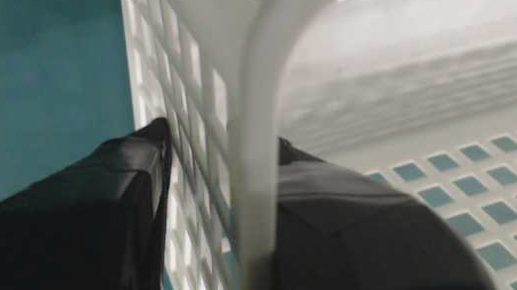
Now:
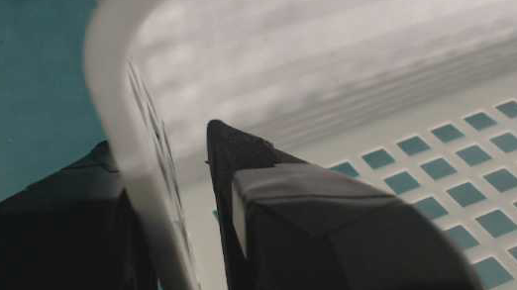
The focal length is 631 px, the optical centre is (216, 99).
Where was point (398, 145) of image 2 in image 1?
[394, 170]
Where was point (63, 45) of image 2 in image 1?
[68, 27]
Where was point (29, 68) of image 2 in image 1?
[27, 48]
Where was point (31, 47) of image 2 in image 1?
[32, 25]
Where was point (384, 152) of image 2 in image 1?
[380, 176]
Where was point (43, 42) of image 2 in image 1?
[46, 21]
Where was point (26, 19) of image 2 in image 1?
out of view
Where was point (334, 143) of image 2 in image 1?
[330, 159]
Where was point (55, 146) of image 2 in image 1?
[43, 136]
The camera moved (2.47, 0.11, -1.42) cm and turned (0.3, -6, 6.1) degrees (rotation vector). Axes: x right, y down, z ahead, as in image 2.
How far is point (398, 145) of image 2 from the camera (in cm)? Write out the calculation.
In image 1: (394, 170)
Lens distortion: small
Without the rotation = (394, 170) rotated by (-0.3, 6, -6.1) degrees = (475, 152)
Parallax in x = 475 - 398 = 77 px
Pixels from centre = 475 - 216 = 259 px
Depth = (focal length · move right - pixels from centre · move ahead) / parallax = (631 · 2.47 - 259 · (-1.42)) / 77 = (1558.57 - (-367.78)) / 77 = 1926.35 / 77 = 25.0 cm
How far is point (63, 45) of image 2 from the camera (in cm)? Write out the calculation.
In image 1: (68, 27)
Lens distortion: small
Without the rotation = (68, 27) rotated by (-0.3, 6, -6.1) degrees = (130, 44)
Parallax in x = 130 - 63 = 67 px
Pixels from centre = 130 - 216 = -86 px
Depth = (focal length · move right - pixels from centre · move ahead) / parallax = (631 · 2.47 - (-86) · (-1.42)) / 67 = (1558.57 - 122.12) / 67 = 1436.45 / 67 = 21.4 cm
